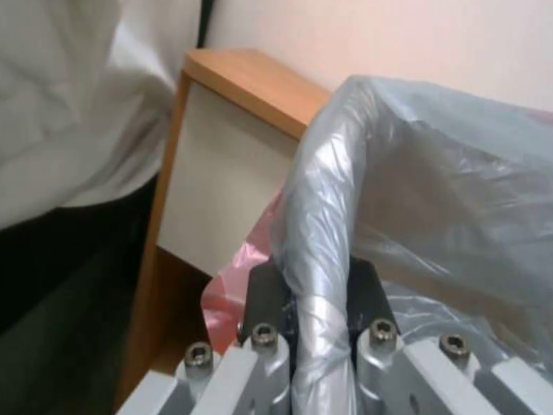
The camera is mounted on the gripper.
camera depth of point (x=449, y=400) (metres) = 0.072
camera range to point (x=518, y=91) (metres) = 0.598
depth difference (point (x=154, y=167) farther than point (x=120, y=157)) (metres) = 0.071
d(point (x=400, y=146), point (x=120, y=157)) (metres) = 0.338
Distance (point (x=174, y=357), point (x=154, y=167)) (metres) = 0.257
